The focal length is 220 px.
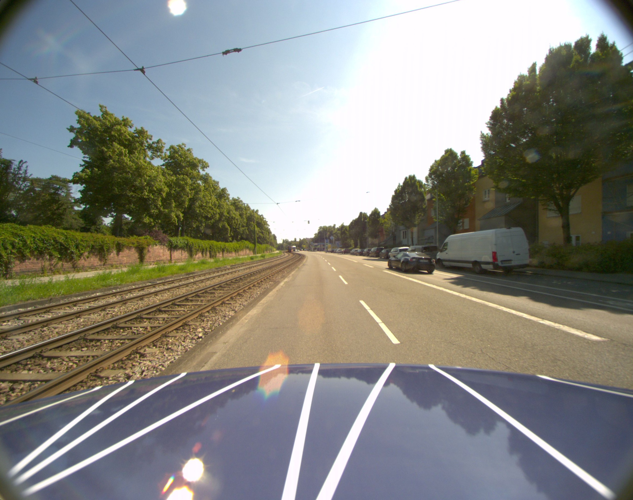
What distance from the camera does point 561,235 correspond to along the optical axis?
54.1 ft

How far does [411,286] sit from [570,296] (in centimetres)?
513

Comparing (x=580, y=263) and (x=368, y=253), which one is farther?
(x=368, y=253)

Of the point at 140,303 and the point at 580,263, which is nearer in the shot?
the point at 140,303

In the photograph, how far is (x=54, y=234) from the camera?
42.1 feet

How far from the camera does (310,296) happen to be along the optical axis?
25.2ft

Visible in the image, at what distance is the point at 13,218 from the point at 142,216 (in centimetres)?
889

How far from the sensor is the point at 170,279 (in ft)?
40.5

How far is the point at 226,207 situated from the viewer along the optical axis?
46279 mm

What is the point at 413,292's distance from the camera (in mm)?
7833

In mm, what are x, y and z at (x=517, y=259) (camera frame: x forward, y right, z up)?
(11934, 10717, -385)

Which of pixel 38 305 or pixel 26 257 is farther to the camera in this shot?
pixel 26 257

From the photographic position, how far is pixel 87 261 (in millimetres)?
14861

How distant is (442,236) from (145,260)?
3351 cm

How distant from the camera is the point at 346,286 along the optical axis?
31.0 ft

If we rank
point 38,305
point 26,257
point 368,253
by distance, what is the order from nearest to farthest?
point 38,305 < point 26,257 < point 368,253

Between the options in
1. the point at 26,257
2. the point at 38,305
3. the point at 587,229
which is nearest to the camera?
the point at 38,305

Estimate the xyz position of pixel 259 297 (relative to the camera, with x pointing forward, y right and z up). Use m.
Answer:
(7.66, -2.00, -1.56)

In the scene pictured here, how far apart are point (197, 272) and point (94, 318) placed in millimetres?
9884

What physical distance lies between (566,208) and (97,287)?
25.0 m

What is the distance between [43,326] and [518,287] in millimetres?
15759

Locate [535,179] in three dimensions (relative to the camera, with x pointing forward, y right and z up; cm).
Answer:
(1291, 1266, 423)

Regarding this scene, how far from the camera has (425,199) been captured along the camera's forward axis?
33.0 meters
